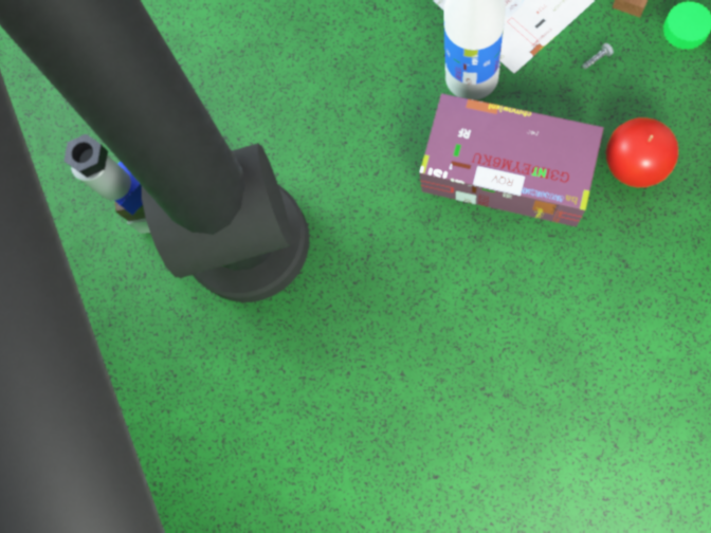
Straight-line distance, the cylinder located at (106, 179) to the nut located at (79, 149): 0.035 m.
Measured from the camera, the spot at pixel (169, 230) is 0.726 m away.
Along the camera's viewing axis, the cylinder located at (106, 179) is 0.756 m out.
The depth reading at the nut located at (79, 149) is 0.744 m.
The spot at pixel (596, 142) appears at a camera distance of 0.802 m.
